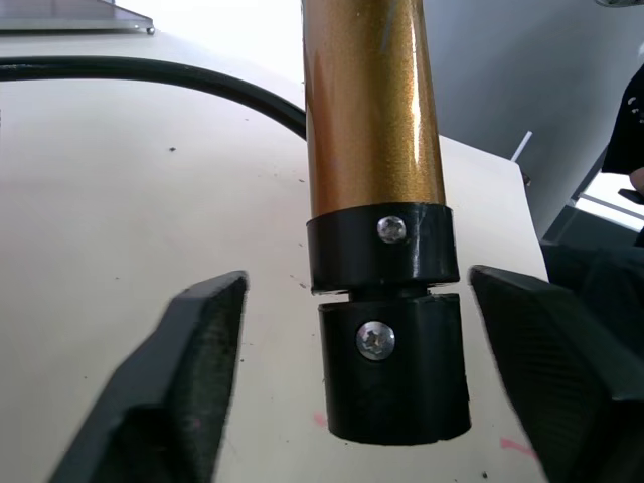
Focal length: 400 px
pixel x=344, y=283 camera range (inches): 3
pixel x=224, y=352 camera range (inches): 3
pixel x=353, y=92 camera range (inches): 3
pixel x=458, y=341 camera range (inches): 3
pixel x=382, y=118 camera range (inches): 3
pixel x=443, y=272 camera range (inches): 3
